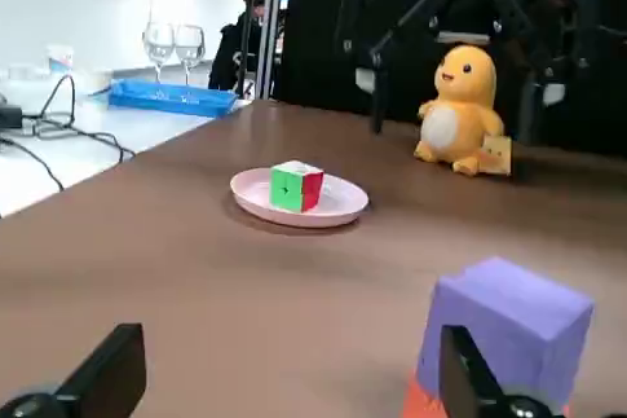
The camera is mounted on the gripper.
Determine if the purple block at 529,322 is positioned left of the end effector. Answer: nope
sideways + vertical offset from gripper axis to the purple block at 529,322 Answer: 99 mm right, 26 mm down
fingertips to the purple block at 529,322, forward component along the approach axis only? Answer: 65 mm
